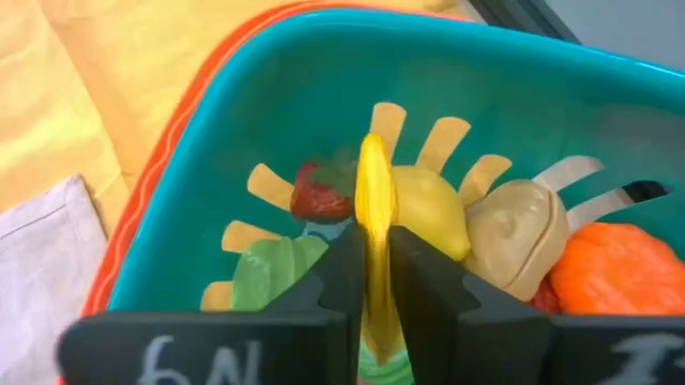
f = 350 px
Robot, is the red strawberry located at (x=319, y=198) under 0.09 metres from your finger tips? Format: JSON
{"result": true}

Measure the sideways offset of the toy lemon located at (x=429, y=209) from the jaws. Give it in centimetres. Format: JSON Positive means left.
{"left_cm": -2.7}

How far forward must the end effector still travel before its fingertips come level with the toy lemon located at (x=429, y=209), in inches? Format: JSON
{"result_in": 1.5}

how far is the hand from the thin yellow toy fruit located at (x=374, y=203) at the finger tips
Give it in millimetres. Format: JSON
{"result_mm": 15}

